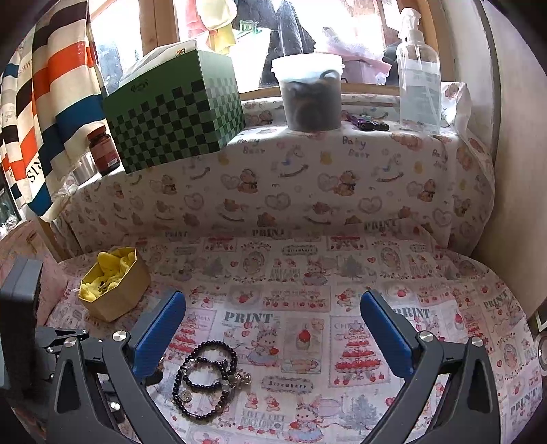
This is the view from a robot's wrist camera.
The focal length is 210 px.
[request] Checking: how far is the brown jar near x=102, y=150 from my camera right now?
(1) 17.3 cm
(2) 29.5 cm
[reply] (2)
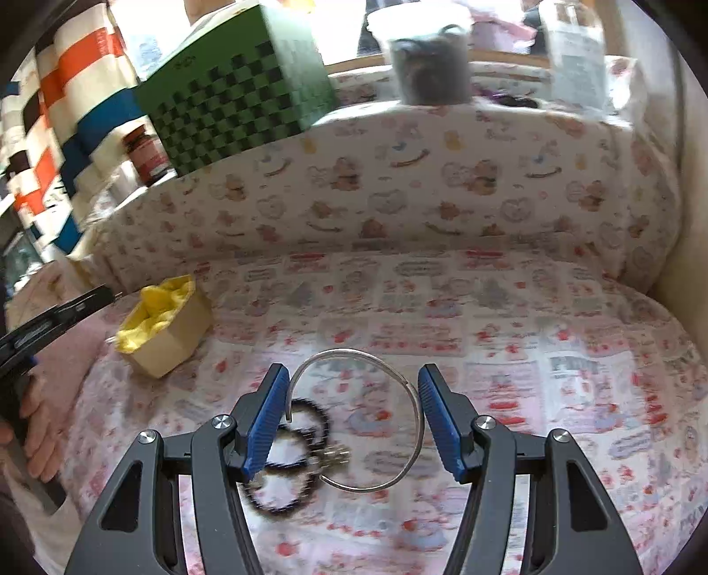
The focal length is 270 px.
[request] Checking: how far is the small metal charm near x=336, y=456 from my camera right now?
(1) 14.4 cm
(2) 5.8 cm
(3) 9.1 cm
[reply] (1)
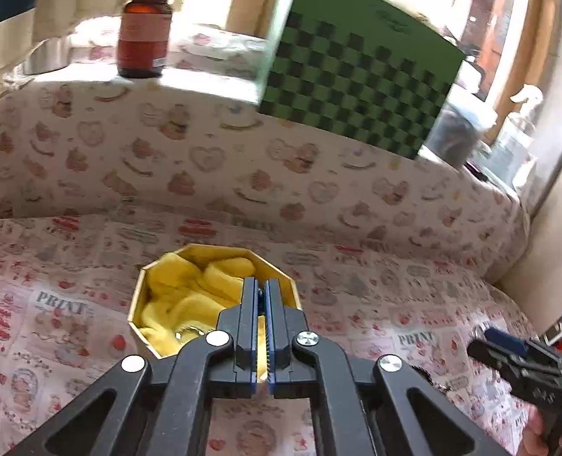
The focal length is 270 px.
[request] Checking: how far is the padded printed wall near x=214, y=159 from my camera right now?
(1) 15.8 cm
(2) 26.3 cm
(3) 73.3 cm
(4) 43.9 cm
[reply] (2)
